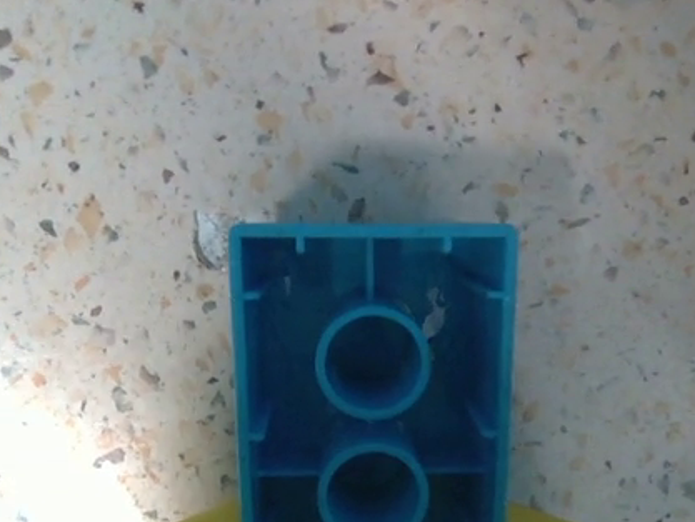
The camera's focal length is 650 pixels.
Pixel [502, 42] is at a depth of 9.4 cm.
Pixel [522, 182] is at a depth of 9.5 cm.
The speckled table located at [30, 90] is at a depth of 9.2 cm.
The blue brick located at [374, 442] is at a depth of 7.6 cm.
